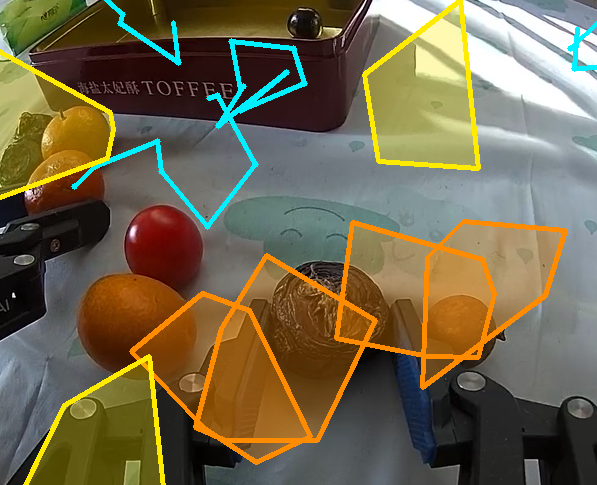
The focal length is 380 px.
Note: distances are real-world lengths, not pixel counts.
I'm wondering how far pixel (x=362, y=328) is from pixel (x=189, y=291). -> I get 7.1 cm.
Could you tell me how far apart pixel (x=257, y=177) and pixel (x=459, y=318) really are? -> It comes to 11.1 cm.
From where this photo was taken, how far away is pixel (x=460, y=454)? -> That's 6.3 cm.
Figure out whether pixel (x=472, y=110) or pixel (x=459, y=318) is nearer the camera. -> Looks like pixel (x=459, y=318).
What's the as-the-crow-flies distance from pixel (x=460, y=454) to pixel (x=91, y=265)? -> It's about 15.5 cm.
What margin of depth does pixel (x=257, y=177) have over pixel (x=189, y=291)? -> Looks like 3.2 cm.
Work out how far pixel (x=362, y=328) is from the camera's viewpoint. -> Estimated at 10.6 cm.
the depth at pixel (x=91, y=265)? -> About 15.1 cm.
